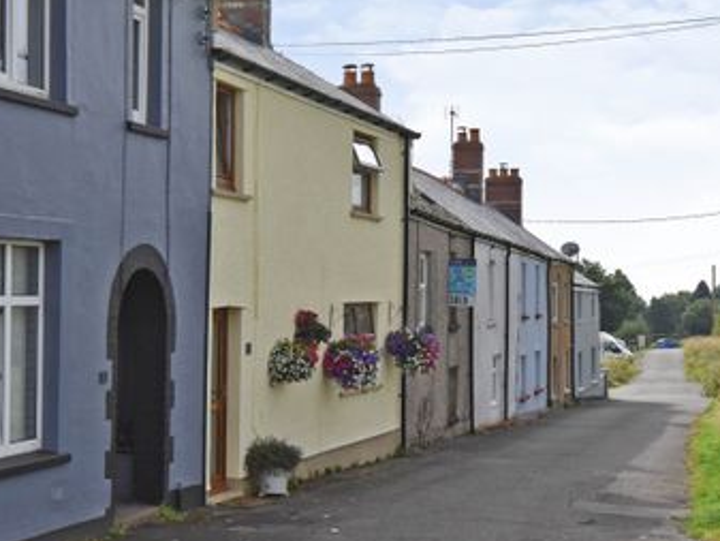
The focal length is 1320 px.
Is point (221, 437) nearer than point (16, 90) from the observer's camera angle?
No

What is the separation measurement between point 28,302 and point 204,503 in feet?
16.4

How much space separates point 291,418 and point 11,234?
8466 millimetres

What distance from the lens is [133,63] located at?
548 inches

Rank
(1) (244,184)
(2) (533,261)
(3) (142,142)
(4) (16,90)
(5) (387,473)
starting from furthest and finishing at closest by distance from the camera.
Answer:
(2) (533,261) > (5) (387,473) > (1) (244,184) > (3) (142,142) > (4) (16,90)

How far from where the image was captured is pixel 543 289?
152ft

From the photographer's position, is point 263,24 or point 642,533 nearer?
point 642,533

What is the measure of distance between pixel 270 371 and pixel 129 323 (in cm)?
359

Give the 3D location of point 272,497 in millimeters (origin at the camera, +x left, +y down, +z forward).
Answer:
(1148, 2954, 17353)

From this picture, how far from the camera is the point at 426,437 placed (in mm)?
27370

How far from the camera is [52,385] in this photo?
471 inches

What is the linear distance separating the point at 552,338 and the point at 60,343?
38893 millimetres

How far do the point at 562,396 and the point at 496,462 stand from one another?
2807cm

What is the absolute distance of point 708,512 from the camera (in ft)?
56.0

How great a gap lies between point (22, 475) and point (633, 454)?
18.9 m

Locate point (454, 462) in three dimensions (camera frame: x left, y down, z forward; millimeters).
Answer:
(-1688, 3460, 24050)

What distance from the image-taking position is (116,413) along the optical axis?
14154 mm

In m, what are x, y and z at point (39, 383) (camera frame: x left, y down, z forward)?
(2.89, 1.02, 11.86)

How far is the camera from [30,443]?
464 inches

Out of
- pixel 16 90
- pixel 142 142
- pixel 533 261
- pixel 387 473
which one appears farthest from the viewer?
pixel 533 261

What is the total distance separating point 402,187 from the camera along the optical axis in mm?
25171

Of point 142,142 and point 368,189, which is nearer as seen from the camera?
point 142,142

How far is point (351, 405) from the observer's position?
2183 cm
